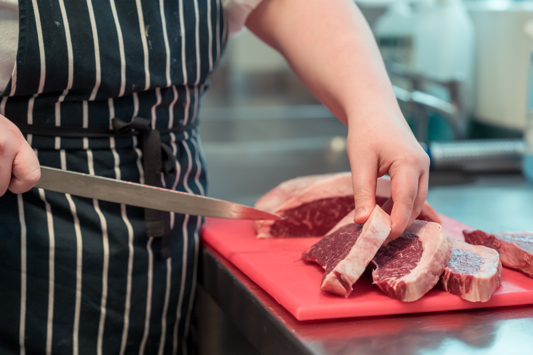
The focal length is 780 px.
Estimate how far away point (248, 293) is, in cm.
86.0
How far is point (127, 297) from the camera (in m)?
0.966
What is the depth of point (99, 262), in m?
0.938
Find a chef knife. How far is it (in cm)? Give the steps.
Pixel: (146, 195)
Opposite edges: (41, 178), (280, 218)
Apparent size = sqrt((280 - 41)^2 + (218 - 178)^2) = 242 px
Physical size: about 28.0 cm
Distance = focal length * physical size / apparent size = 780 * 28.0 / 242 = 90.2 cm
